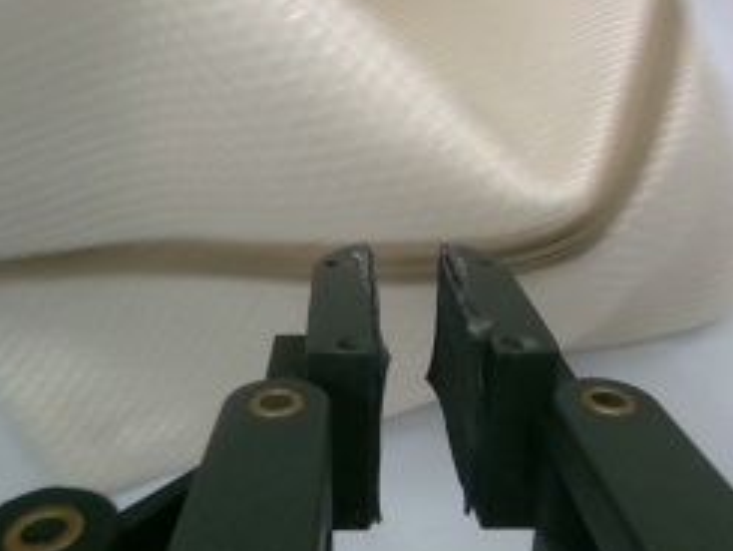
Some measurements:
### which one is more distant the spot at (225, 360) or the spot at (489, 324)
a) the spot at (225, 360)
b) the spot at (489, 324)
a)

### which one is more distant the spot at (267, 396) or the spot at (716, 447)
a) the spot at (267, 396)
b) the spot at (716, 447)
b)

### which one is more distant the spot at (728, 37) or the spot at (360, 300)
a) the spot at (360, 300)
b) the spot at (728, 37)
b)

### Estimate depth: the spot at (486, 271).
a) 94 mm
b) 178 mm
a)

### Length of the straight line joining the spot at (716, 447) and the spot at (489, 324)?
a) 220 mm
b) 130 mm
b)

